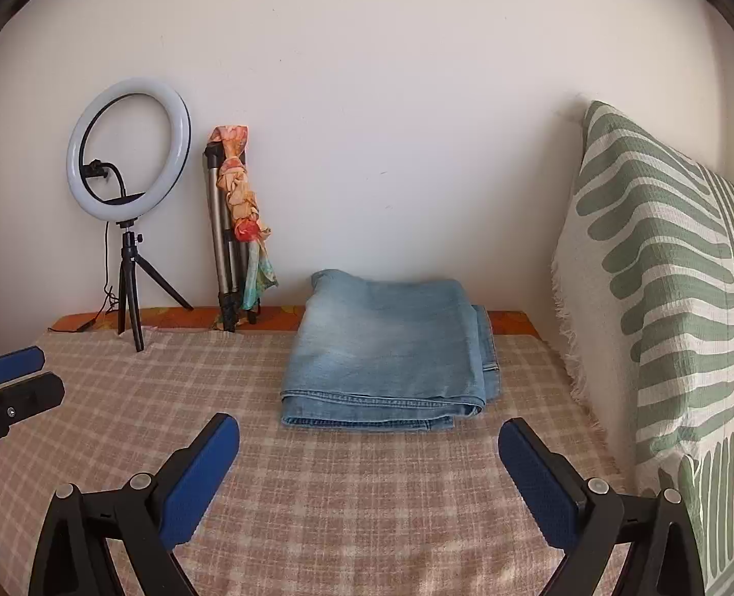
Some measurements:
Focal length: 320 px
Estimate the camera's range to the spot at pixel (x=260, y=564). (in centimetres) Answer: about 18.9 centimetres
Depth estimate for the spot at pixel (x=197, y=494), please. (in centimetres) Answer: about 6.4 centimetres
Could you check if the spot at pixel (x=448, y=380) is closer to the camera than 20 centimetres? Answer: nope
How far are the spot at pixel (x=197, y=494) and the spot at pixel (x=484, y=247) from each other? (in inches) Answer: about 20.4 inches
